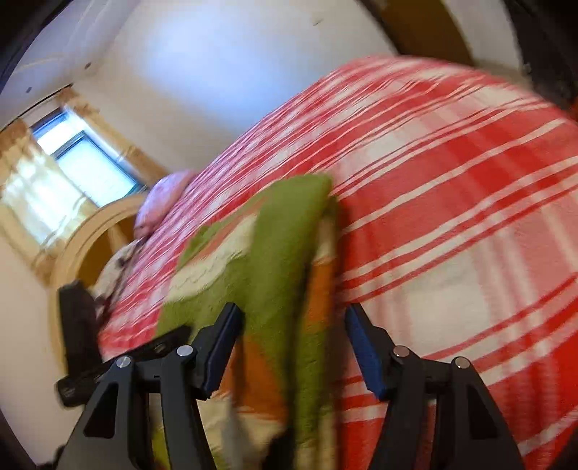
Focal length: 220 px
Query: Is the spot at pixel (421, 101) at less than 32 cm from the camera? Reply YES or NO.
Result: YES.
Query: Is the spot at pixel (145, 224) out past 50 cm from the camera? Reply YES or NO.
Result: YES.
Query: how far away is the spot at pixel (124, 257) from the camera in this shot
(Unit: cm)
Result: Depth: 107.4 cm.
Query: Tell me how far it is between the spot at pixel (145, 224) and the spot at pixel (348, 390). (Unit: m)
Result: About 1.522 m apart.
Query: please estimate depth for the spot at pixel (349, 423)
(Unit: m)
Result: Its depth is about 0.080 m.
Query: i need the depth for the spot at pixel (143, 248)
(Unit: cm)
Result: 111.8 cm from the camera.
